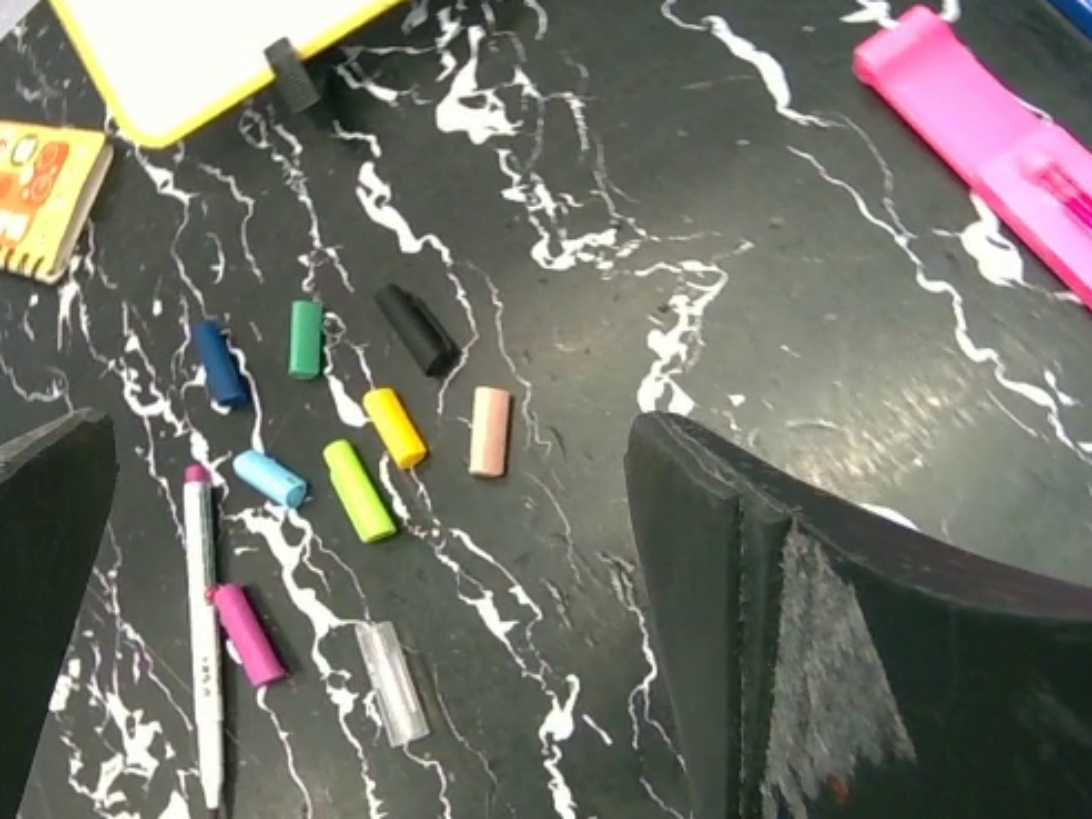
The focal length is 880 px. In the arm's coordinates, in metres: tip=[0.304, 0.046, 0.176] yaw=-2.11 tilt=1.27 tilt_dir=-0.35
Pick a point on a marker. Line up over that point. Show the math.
Marker: at (196, 478)
Where the gripper would land: (635, 524)
Offset right in the picture ≈ -0.178 m
Offset up in the picture ≈ 0.029 m
Picture right, in the arm's axes = (cos(yaw), sin(yaw)) = (cos(-2.11), sin(-2.11)) = (-0.513, -0.858)
Picture up, in the arm's axes = (-sin(yaw), cos(yaw)) = (0.858, -0.513)
Move = offset right × picture right + offset up × picture up = -0.178 × (-0.513, -0.858) + 0.029 × (0.858, -0.513) = (0.116, 0.138) m
Target = tip + move = (0.304, 0.046) + (0.116, 0.138) = (0.420, 0.184) m
Length of the move = √(0.116² + 0.138²) = 0.180 m
Lined up before moving (within 0.02 m)? 0.180 ≥ 0.02, so no
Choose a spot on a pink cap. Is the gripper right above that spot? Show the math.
Pink cap: at (234, 611)
Where the gripper would land: (635, 524)
Offset right in the picture ≈ -0.154 m
Offset up in the picture ≈ -0.025 m
Picture right, in the arm's axes = (cos(yaw), sin(yaw)) = (cos(-2.11), sin(-2.11)) = (-0.513, -0.858)
Picture up, in the arm's axes = (-sin(yaw), cos(yaw)) = (0.858, -0.513)
Move = offset right × picture right + offset up × picture up = -0.154 × (-0.513, -0.858) + (-0.025) × (0.858, -0.513) = (0.058, 0.145) m
Target = tip + move = (0.304, 0.046) + (0.058, 0.145) = (0.362, 0.191) m
Length of the move = √(0.058² + 0.145²) = 0.156 m
Lined up (within 0.02 m)? 0.156 ≥ 0.02, so no
